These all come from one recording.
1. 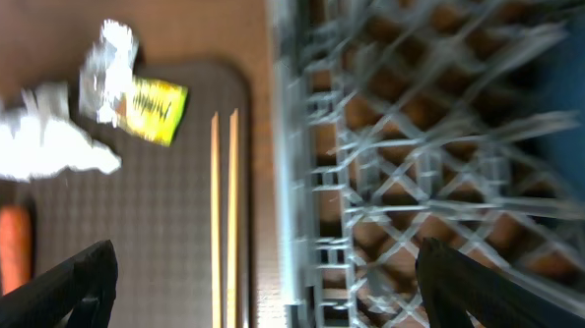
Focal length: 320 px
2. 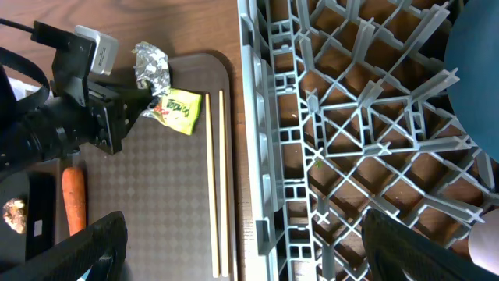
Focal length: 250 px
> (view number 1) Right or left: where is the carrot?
left
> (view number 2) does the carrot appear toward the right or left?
left
